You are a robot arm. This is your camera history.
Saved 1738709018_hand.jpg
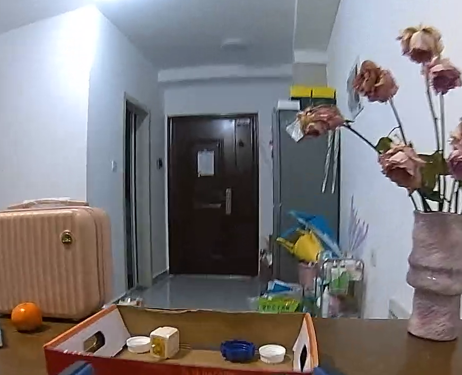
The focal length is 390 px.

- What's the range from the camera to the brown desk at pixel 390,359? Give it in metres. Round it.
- The brown desk at pixel 390,359 sits about 0.6 m away.
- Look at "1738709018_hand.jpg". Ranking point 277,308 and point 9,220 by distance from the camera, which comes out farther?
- Point 277,308 lies farther out.
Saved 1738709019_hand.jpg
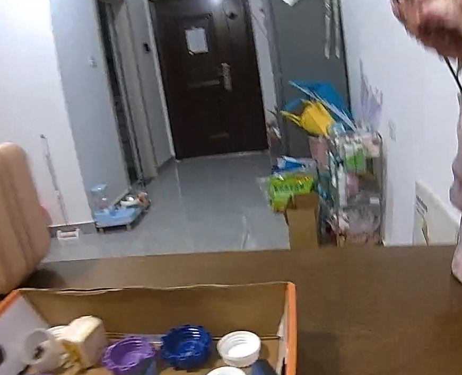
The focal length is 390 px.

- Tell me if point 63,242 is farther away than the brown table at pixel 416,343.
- yes
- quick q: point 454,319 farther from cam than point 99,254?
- no
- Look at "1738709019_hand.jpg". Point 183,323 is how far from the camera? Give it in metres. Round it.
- Maybe 0.4 m.
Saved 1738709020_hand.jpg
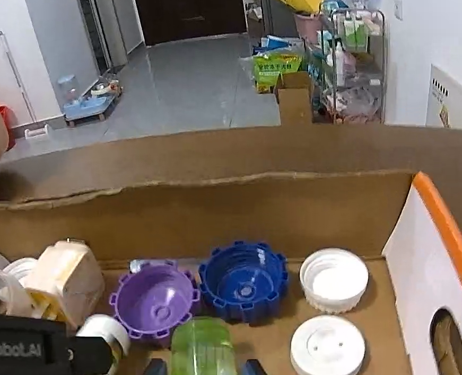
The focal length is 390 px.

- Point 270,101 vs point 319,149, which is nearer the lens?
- Point 319,149, I think.
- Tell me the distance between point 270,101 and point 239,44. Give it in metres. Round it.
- Approximately 1.7 m.
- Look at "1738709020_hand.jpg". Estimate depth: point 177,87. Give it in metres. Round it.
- 3.0 m or so.
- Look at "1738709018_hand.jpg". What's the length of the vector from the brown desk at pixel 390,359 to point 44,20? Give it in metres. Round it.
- Somewhere around 3.7 m.
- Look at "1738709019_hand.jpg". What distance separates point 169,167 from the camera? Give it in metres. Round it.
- That's 4.7 m.
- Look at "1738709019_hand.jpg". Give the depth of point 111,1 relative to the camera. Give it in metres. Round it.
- Somewhere near 3.6 m.
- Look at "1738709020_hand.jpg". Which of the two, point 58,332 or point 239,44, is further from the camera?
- Point 239,44 is further away.
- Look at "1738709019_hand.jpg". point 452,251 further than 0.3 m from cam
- yes
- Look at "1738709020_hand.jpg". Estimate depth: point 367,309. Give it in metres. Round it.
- 0.2 m from the camera.
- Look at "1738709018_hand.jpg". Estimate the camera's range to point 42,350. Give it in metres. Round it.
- Depth: 0.6 m.
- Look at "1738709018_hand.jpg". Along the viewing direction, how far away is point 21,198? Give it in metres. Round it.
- Looks like 3.0 m.
